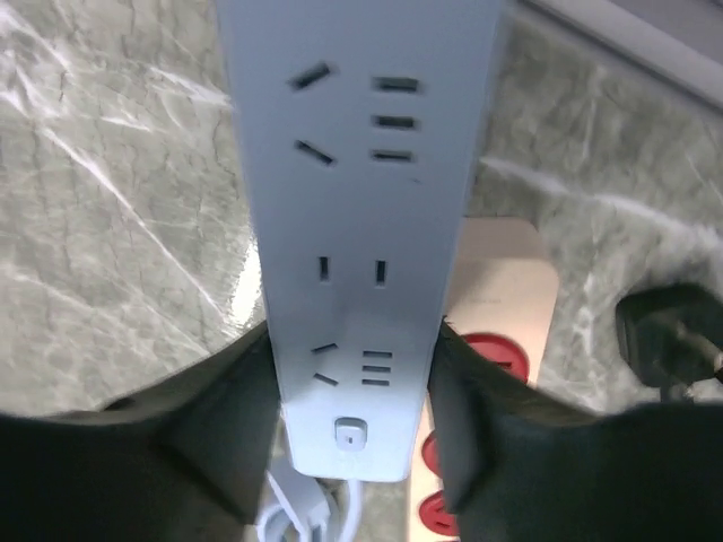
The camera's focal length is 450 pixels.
Q: Where is the point near (667, 340) left-right relative to the gripper fingers, and how far?
A: 118 mm to the right
Q: How far forward of the tool tip is the point near (667, 340), along the tool axis?
A: ~6 mm
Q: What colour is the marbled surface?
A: The marbled surface is grey with white veins.
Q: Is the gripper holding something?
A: Yes, there is an object held between its fingers.
Q: State the lateral offset of the pale blue power strip near (362, 136) with respect to the gripper tips.
A: 4 mm to the right
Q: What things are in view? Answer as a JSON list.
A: ["power strip", "beige strip with red round parts", "black object", "white cable", "marbled surface", "dark gripper fingers"]
